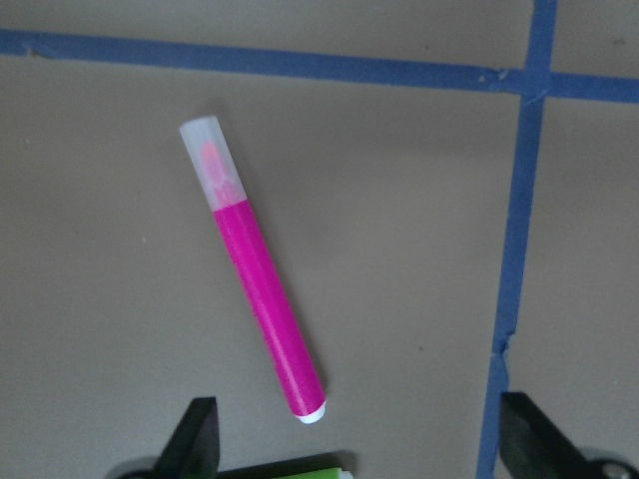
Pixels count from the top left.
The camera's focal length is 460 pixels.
From where this photo was taken, how far away is the pink pen in cm? No need to be exact. Return JSON.
Answer:
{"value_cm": 18}
Would the pink pen go between two walls 3 centimeters apart? Return JSON.
Answer:
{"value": true}
How much length does the pink pen have in cm? No need to be exact. Return JSON.
Answer:
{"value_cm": 13}
